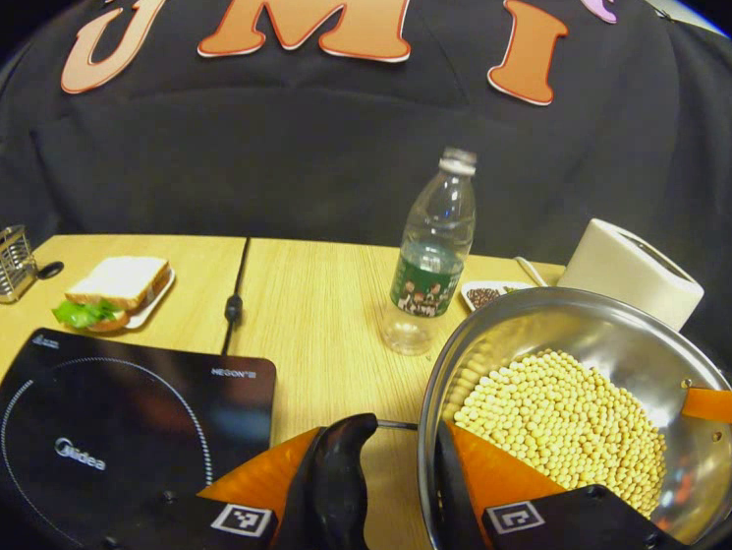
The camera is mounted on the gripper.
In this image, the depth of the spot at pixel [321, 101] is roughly 44.9 cm.
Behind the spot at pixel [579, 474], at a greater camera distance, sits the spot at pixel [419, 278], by 14.4 cm.
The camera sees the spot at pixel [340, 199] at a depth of 54.8 cm.
